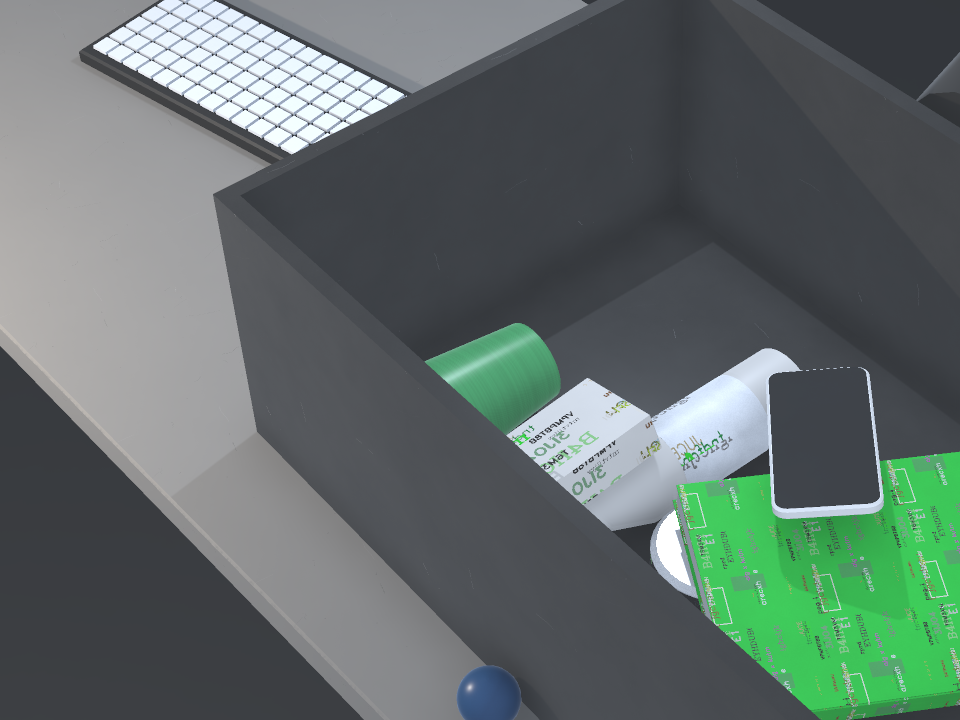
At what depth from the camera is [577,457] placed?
1286mm

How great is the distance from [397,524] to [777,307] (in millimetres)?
370

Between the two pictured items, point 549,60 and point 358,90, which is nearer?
point 549,60

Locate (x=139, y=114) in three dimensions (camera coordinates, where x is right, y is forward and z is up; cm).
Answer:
(-28.7, 170.6, 20.7)

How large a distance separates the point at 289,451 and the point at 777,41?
1.436ft

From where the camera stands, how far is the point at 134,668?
2175 millimetres

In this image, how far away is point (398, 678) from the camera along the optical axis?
1.278m

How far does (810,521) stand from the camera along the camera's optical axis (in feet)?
4.186

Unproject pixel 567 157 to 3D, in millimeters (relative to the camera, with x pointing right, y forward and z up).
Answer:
(63, 1466, 147)

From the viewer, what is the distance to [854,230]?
141.4 cm

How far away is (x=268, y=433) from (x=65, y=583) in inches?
36.40

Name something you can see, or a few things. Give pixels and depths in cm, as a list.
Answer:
- ball (488, 694): 122.0 cm

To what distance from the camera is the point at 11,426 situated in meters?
2.442

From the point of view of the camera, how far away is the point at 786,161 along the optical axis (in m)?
1.441

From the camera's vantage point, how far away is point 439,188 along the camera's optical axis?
1.396 m

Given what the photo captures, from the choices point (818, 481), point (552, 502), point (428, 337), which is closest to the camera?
point (552, 502)

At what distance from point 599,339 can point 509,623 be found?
325 millimetres

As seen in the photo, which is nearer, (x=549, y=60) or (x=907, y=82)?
(x=549, y=60)
